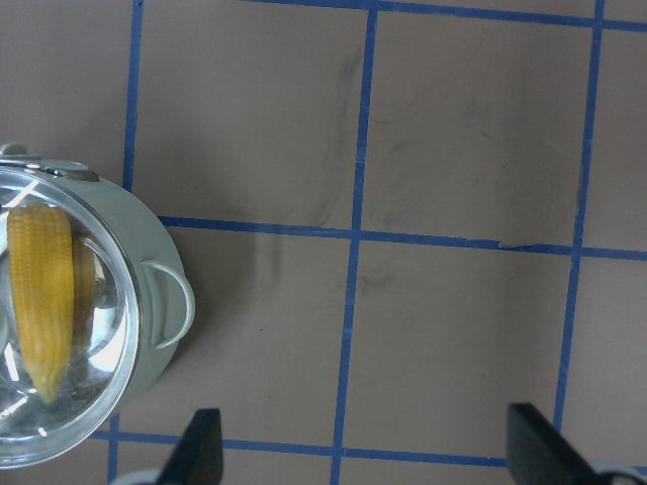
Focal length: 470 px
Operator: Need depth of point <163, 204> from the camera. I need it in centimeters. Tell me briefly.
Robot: Point <163, 204> has a depth from the camera of 49 centimeters.
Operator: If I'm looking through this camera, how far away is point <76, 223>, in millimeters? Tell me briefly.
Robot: Point <76, 223> appears at a camera distance of 415 millimeters.
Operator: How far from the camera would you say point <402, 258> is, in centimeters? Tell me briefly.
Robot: Point <402, 258> sits 50 centimeters from the camera.
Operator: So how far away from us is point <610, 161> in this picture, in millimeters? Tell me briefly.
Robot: The camera is separated from point <610, 161> by 494 millimeters.
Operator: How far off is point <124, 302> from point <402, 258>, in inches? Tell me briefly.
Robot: As the crow flies, point <402, 258> to point <124, 302> is 11 inches.
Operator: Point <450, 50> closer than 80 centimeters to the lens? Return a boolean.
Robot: True
